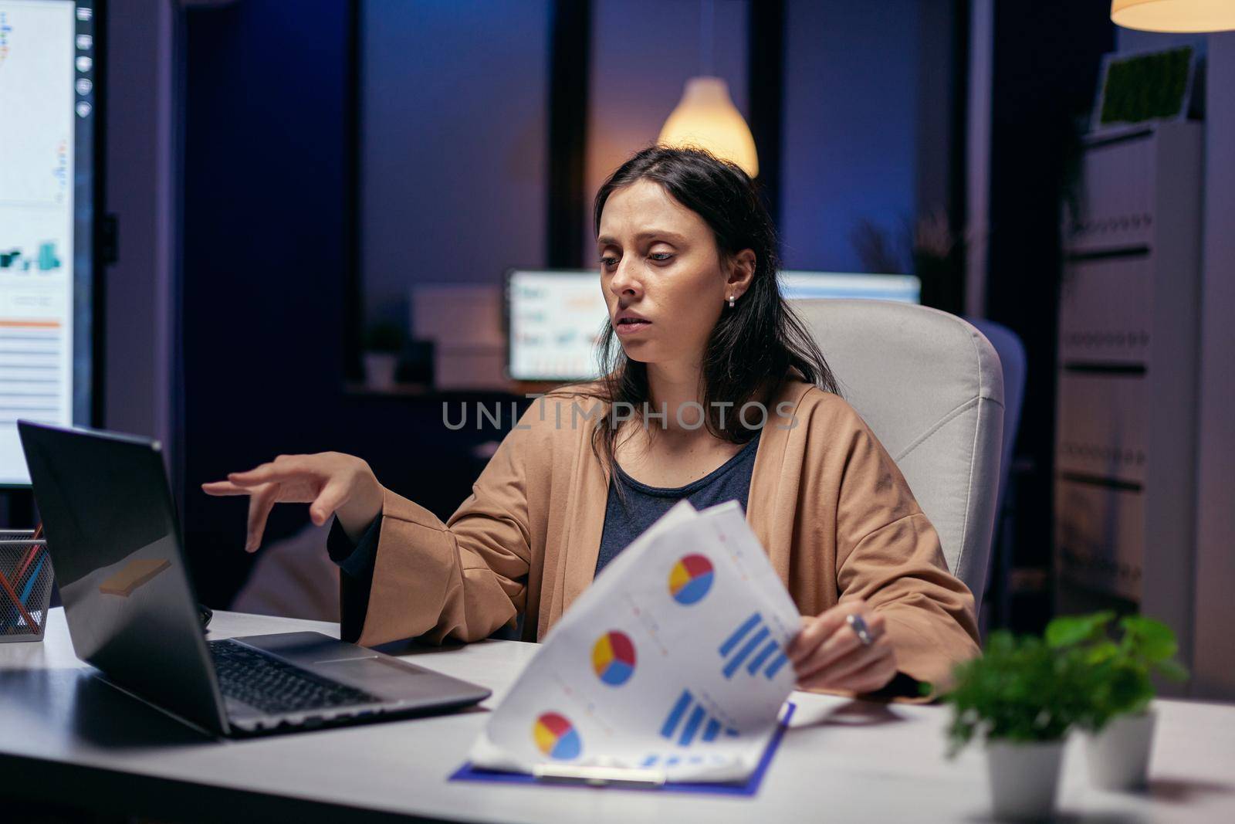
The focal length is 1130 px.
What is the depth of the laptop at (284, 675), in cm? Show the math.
Edges: (20, 423), (418, 717)
True size ≈ 40.3 cm
Apparent size = √((418 − 20)² + (717 − 423)²) = 495 px
Distance = focal length × true size ÷ apparent size = 1130 × 40.3 ÷ 495 = 92.0 cm
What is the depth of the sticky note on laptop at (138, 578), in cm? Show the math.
Edges: (99, 590), (169, 562)
True size ≈ 5.9 cm
Apparent size = √((169 − 99)² + (590 − 562)²) = 75 px
Distance = focal length × true size ÷ apparent size = 1130 × 5.9 ÷ 75 = 88.9 cm
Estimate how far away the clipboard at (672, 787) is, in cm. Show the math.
Edges: (448, 781), (793, 717)
True size ≈ 24.2 cm
Apparent size = √((793 − 448)² + (781 − 717)²) = 351 px
Distance = focal length × true size ÷ apparent size = 1130 × 24.2 ÷ 351 = 77.9 cm
